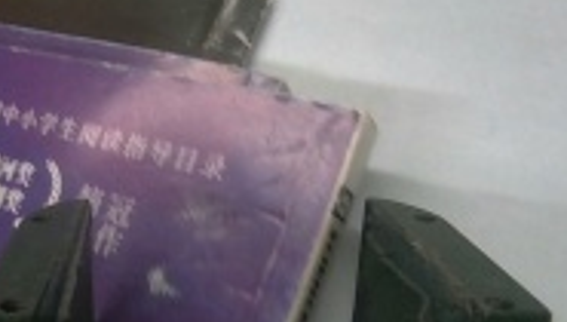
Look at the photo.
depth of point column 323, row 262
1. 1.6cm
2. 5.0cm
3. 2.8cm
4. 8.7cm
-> 4
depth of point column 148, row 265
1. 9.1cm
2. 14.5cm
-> 1
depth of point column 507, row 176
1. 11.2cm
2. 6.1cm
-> 1
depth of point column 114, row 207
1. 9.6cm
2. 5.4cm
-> 1
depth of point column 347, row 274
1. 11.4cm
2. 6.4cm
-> 1
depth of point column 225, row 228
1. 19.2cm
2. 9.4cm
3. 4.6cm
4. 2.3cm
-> 2
